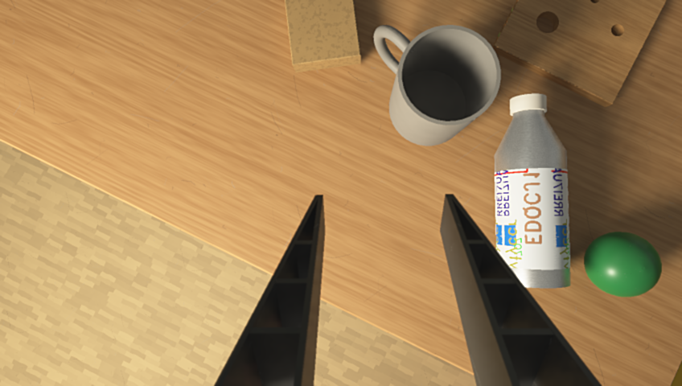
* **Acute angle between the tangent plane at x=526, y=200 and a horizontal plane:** 28 degrees
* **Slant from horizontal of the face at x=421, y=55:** 90 degrees
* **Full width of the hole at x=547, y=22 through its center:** 2.1 centimetres
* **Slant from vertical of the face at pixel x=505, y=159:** 27 degrees
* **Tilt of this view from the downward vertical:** 4 degrees
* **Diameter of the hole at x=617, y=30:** 1.2 centimetres
